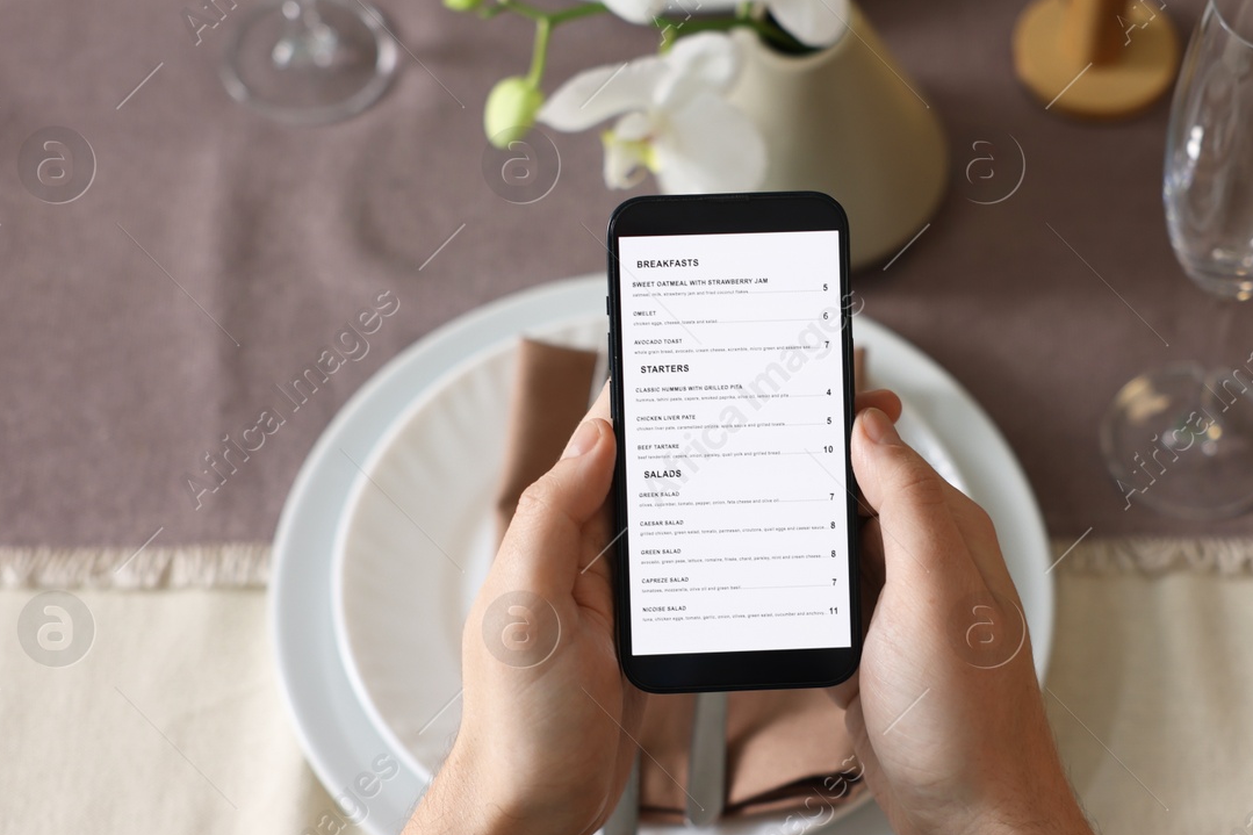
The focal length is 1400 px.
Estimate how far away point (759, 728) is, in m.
0.614
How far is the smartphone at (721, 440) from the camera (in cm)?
56.2
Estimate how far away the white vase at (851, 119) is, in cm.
72.9
